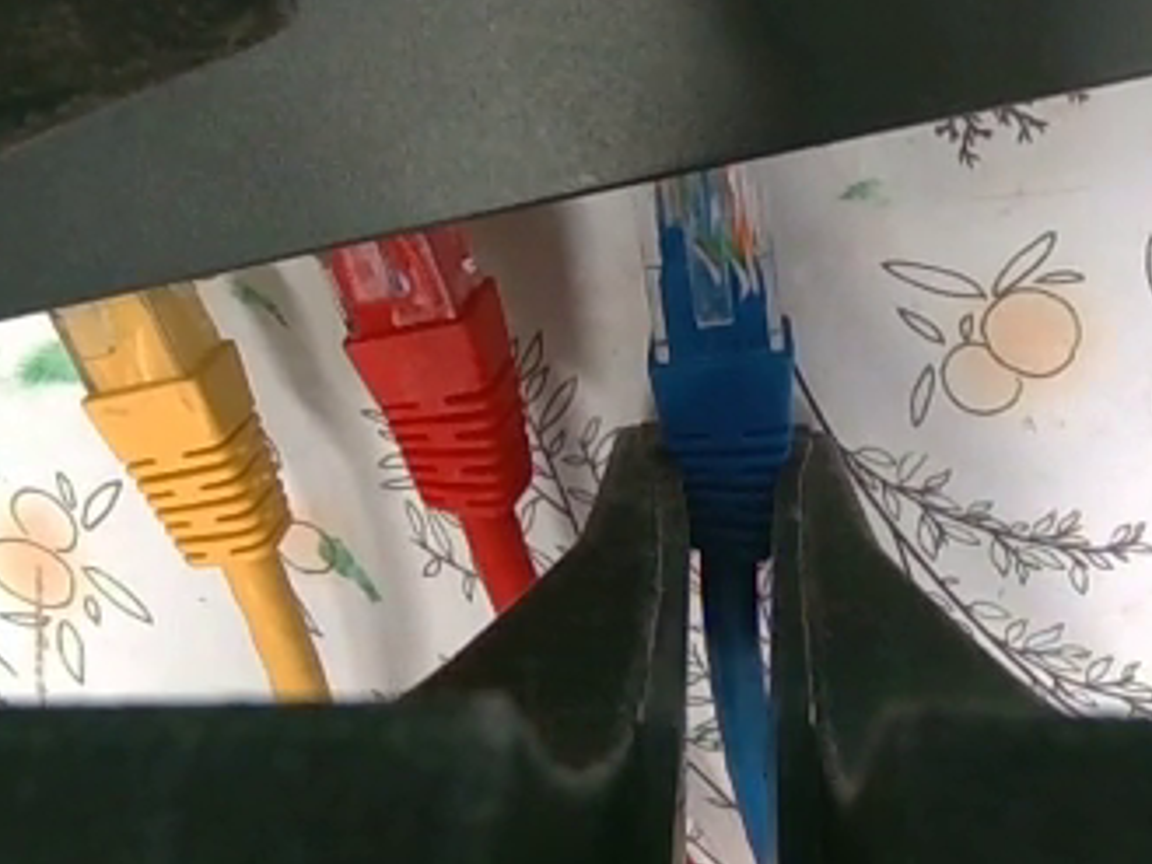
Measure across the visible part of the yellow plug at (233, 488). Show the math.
Physical size ≈ 1.3 cm
Endpoints: (157, 516), (279, 472)
Size in the image = √((279 - 157)² + (516 - 472)²) = 130 px
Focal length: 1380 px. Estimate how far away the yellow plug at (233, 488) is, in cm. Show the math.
Depth = focal length × physical size / size in the image = 1380 × 1.3 / 130 = 13.8 cm
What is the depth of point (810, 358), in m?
0.146
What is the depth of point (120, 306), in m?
0.131
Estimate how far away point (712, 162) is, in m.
0.109
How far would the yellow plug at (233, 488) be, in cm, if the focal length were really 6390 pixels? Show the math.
Depth = focal length × physical size / size in the image = 6390 × 1.3 / 130 = 63.9 cm
